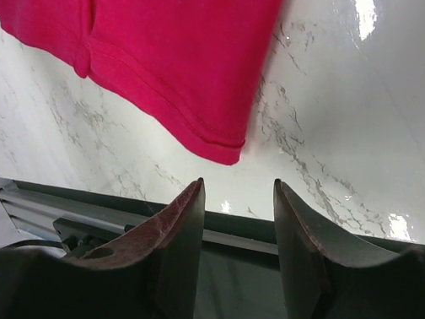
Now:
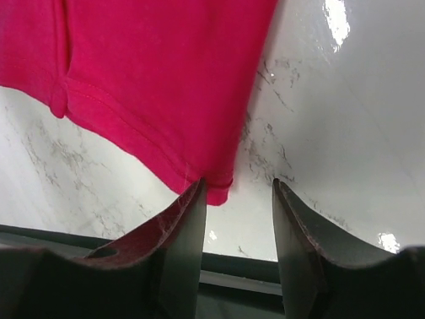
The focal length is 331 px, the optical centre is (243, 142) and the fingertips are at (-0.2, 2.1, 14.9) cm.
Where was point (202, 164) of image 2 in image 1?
[217, 124]
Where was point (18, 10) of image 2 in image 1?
out of view
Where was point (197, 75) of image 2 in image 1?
[215, 36]
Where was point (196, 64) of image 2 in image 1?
[214, 25]
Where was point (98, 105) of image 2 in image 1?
[119, 66]
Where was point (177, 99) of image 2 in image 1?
[195, 60]
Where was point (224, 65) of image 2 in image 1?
[241, 27]
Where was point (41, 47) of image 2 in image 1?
[67, 8]
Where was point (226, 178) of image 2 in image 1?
[238, 139]
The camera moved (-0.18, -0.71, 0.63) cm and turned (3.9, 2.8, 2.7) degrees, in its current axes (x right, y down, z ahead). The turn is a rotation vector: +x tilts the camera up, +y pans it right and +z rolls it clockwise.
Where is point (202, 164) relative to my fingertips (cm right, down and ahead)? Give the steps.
Same point in image 1: (217, 124)
Lens distortion: small
Without the rotation = (217, 124) rotated by (-3.9, -2.8, -2.7) degrees = (200, 148)
Disparity in y = 148 - 164 = -16 px
Pixels from centre = 148 - 142 = 6 px
Depth = (focal length * move down - pixels from centre * move ahead) / disparity = (331 * (-0.71) - 6 * 0.63) / (-16) = (-235.01 - 3.78) / (-16) = -238.79 / (-16) = 14.9 cm
Right of the camera = (x - centre x) * depth / focal length = (202 - 243) * 14.9 / 331 = -1.8 cm
Down from the camera = (y - centre y) * depth / focal length = (164 - 142) * 14.9 / 331 = 1.0 cm
From the fingertips = (right, down, depth) - fingertips = (-1.8, 1.0, 14.9) - (-0.2, 2.1, 14.9) = (-1.6, -1.1, 0.0) cm
If I closed now, would that point be between the fingertips? maybe
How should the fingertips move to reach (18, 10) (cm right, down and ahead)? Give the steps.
Same point in image 1: out of view, so can't triangulate
Estimated depth ~ 18.8 cm
Right of the camera ~ -13.0 cm
Down from the camera ~ -7.6 cm
From the fingertips = (right, down, depth) - fingertips = (-13.0, -7.6, 18.8) - (-0.2, 2.1, 14.9) = (-12.8, -9.7, 3.9) cm
If I closed now, would that point be between the fingertips? no
